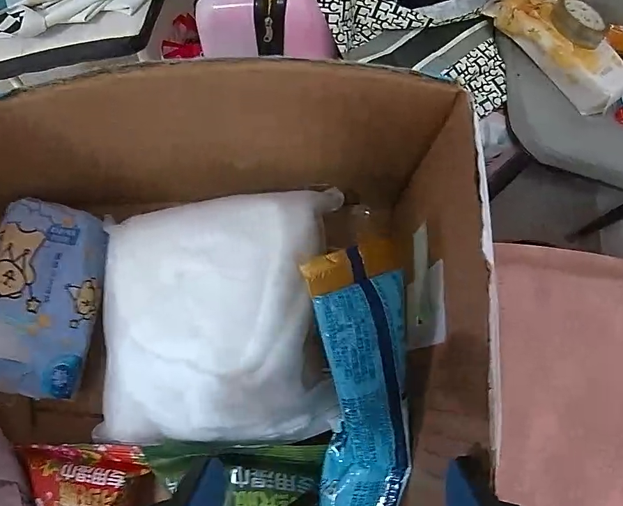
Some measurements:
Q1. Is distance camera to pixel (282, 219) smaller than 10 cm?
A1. no

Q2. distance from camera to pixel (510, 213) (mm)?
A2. 958 mm

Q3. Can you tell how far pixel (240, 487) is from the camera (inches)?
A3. 5.9 in

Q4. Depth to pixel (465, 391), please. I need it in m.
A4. 0.114 m

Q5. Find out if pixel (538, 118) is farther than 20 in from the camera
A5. yes

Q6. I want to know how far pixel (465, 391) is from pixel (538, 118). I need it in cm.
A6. 64.2 cm

